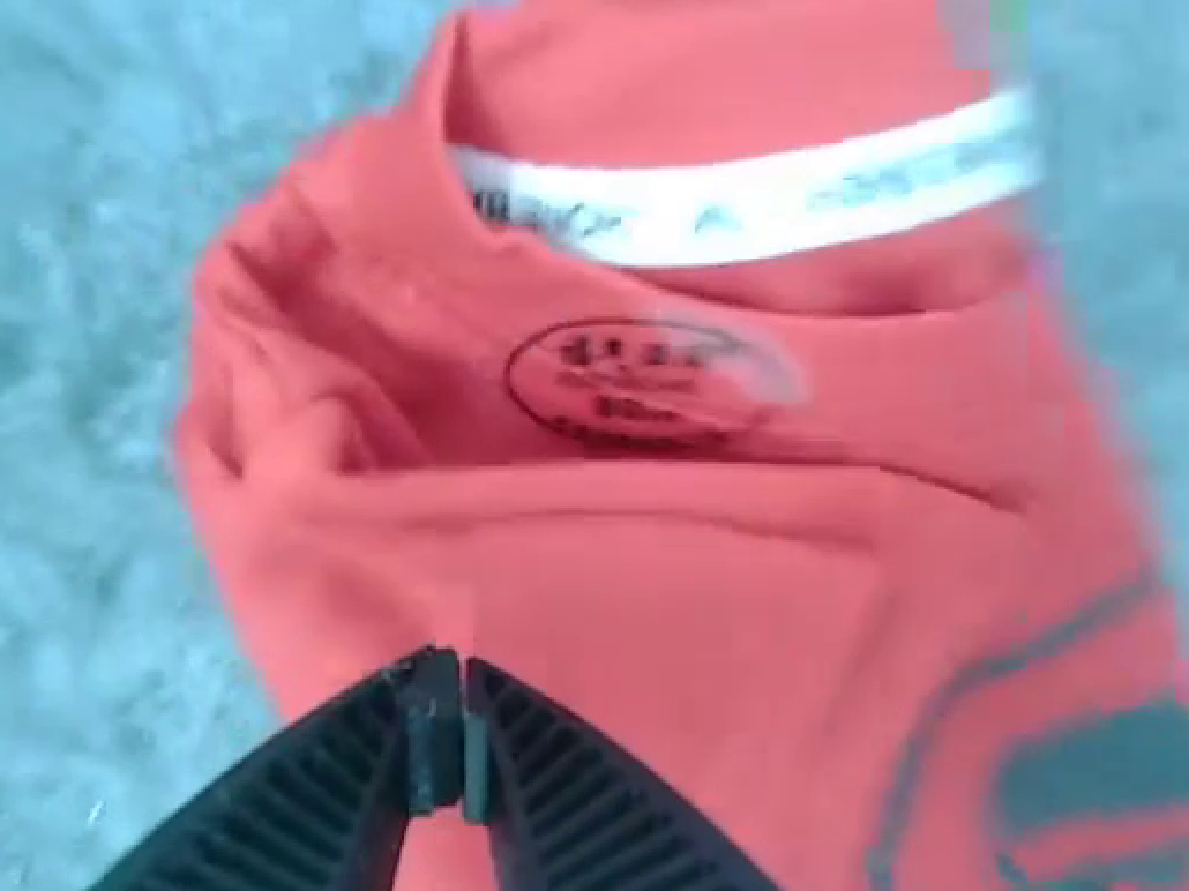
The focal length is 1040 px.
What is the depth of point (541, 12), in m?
0.122
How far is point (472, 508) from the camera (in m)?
0.136
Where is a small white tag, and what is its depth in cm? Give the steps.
Pixel: (938, 167)
Endpoints: (482, 216), (1038, 160)
Size in pixels = sqrt((1038 - 482)^2 + (216 - 160)^2) = 559 px
True size ≈ 7.2 cm
Depth = focal length * true size / size in pixels = 1040 * 7.2 / 559 = 13.4 cm
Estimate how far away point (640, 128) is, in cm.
12.8
